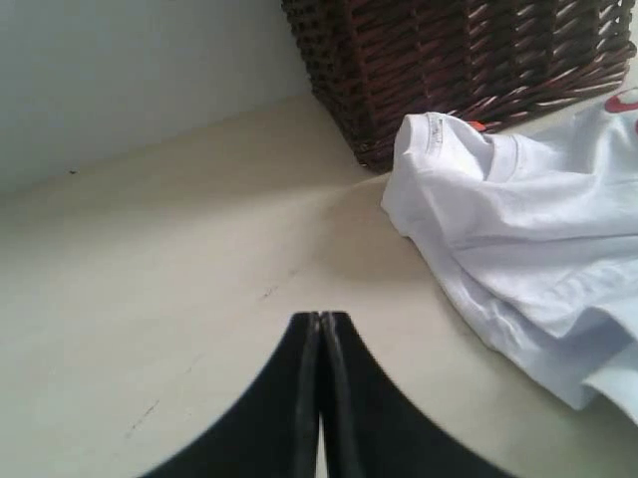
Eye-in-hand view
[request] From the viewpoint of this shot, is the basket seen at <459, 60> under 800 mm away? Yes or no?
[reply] yes
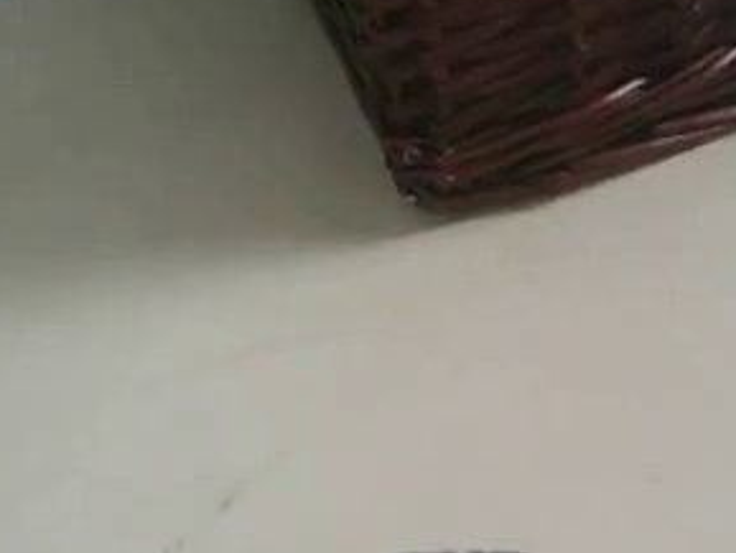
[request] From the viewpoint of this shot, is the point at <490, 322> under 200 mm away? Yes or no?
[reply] no
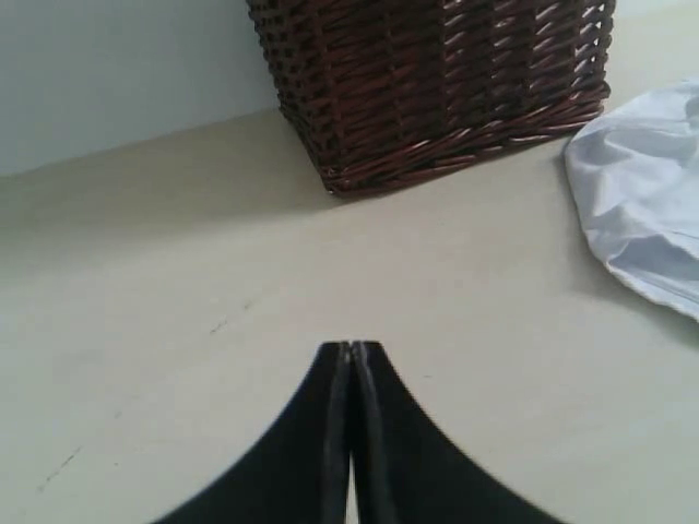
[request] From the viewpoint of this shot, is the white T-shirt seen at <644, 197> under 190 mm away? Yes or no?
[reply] no
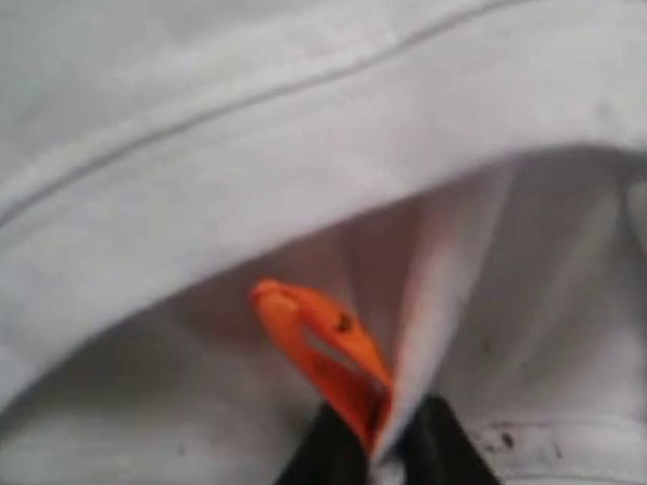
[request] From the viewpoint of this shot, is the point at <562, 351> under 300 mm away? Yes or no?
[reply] yes
